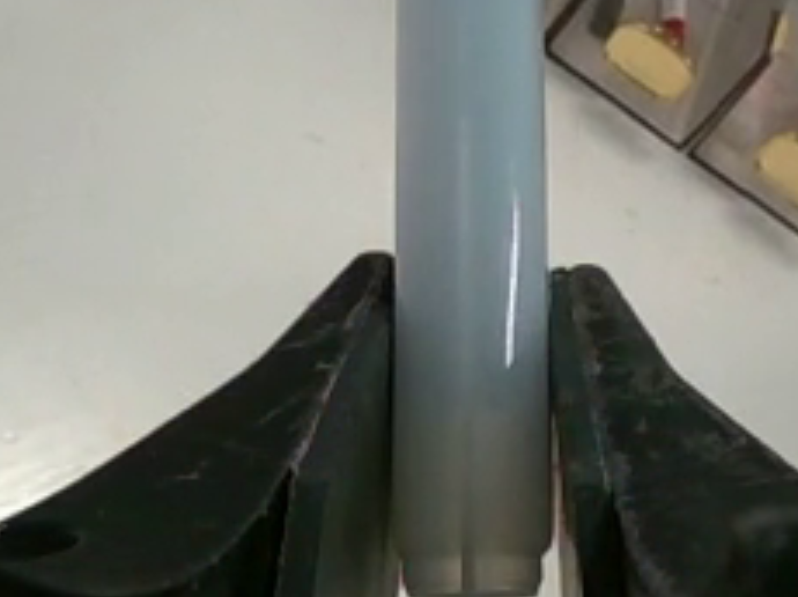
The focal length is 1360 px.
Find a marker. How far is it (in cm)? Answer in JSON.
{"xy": [466, 119], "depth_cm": 12.4}
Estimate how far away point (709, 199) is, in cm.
59.5
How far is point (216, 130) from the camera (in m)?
0.458
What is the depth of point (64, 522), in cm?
7.7
